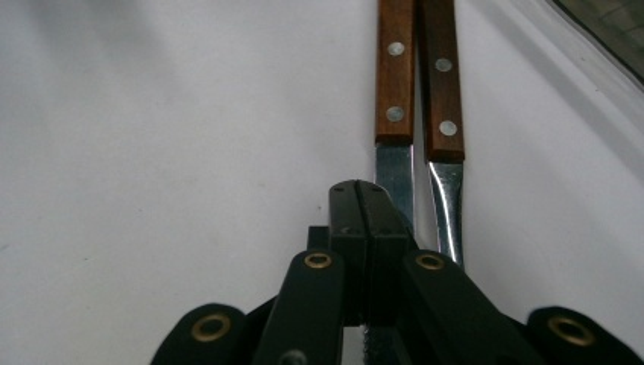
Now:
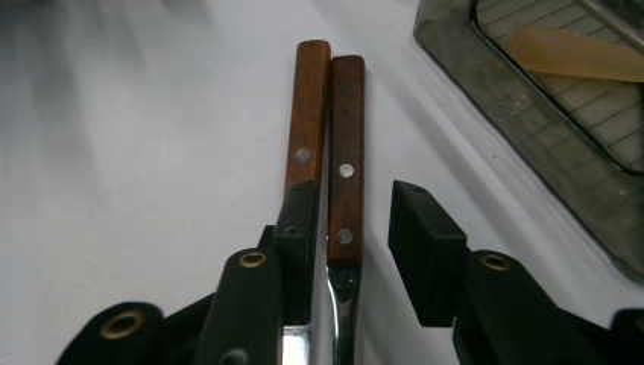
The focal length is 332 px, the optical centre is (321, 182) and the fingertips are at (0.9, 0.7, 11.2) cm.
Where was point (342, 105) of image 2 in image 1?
[429, 2]
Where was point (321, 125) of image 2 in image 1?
[412, 19]
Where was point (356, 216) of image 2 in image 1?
[457, 109]
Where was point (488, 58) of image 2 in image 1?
out of view
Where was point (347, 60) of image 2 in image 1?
out of view
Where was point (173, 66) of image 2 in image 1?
out of view
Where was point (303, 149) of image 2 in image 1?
[396, 43]
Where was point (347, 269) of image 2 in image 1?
[449, 163]
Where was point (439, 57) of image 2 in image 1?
out of view
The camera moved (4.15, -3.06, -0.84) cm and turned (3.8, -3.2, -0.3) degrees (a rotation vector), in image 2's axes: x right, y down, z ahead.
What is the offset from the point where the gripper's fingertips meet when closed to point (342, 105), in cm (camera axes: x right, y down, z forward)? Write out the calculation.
Match in image 1: (429, 2)
Lens distortion: small
With the camera's turn undone = (429, 2) rotated by (-3.8, 3.2, 0.3) degrees = (447, 27)
Disparity in x = 447 - 342 = 105 px
Pixels from centre = 447 - 321 = 126 px
Depth = (focal length * move right - pixels from centre * move ahead) / disparity = (332 * 4.15 - 126 * (-0.84)) / 105 = (1377.8 - (-105.84)) / 105 = 1483.64 / 105 = 14.1 cm
Right of the camera = (x - centre x) * depth / focal length = (342 - 321) * 14.1 / 332 = 0.9 cm
Down from the camera = (y - centre y) * depth / focal length = (105 - 182) * 14.1 / 332 = -3.3 cm
From the fingertips = (right, down, depth) - fingertips = (0.9, -3.3, 14.1) - (0.9, 0.7, 11.2) = (0.0, -4.0, 2.9) cm
Between the fingers? no
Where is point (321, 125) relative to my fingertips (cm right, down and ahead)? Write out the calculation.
Match in image 1: (412, 19)
Lens distortion: small
With the camera's turn undone = (412, 19) rotated by (-3.8, 3.2, 0.3) degrees = (430, 44)
Disparity in x = 430 - 321 = 109 px
Pixels from centre = 430 - 321 = 109 px
Depth = (focal length * move right - pixels from centre * move ahead) / disparity = (332 * 4.15 - 109 * (-0.84)) / 109 = (1377.8 - (-91.56)) / 109 = 1469.36 / 109 = 13.5 cm
Right of the camera = (x - centre x) * depth / focal length = (321 - 321) * 13.5 / 332 = 0.0 cm
Down from the camera = (y - centre y) * depth / focal length = (125 - 182) * 13.5 / 332 = -2.3 cm
From the fingertips = (right, down, depth) - fingertips = (0.0, -2.3, 13.5) - (0.9, 0.7, 11.2) = (-0.9, -3.0, 2.3) cm
Between the fingers? no
